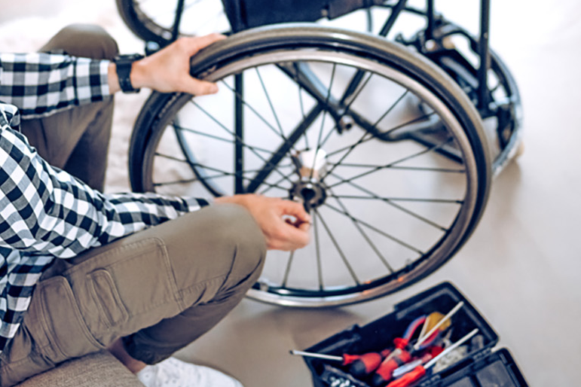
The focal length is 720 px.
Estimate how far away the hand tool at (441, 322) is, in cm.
150.8
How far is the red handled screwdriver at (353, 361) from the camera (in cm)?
145.9
